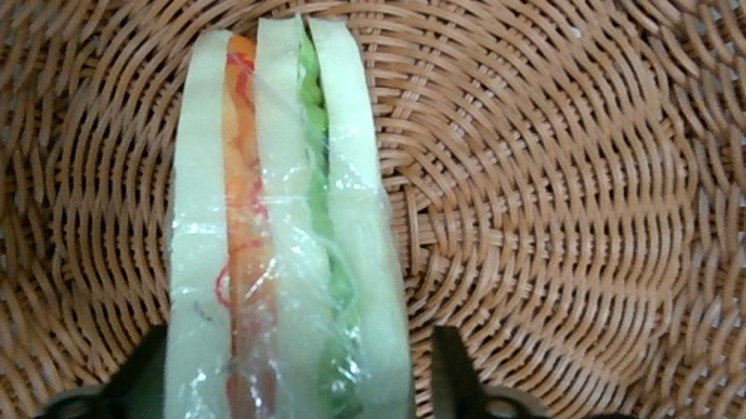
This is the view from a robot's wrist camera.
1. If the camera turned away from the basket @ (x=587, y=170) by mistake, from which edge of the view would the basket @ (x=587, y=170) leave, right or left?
right
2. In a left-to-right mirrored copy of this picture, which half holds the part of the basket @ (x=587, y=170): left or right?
left
